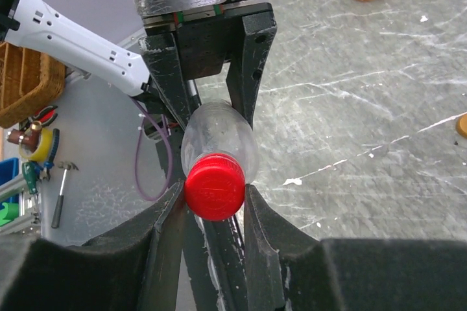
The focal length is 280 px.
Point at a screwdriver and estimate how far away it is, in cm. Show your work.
Position in the image: (28, 170)
Endpoints: (25, 162), (37, 197)
Size in the image = √((37 − 25)² + (197 − 162)²) = 37 px
Physical size ≈ 9.7 cm
Depth = focal length × physical size / size in the image = 280 × 9.7 / 37 = 73.4 cm
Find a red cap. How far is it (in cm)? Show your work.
Position in the image: (215, 181)
Endpoints: (215, 153), (215, 220)
Size in the image = 220 − 153 = 67 px
Physical size ≈ 3.5 cm
Depth = focal length × physical size / size in the image = 280 × 3.5 / 67 = 14.6 cm
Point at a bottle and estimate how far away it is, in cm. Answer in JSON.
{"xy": [215, 142], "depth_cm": 18.4}
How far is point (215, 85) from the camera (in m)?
0.62
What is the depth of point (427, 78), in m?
0.46
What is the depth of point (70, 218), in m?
0.68
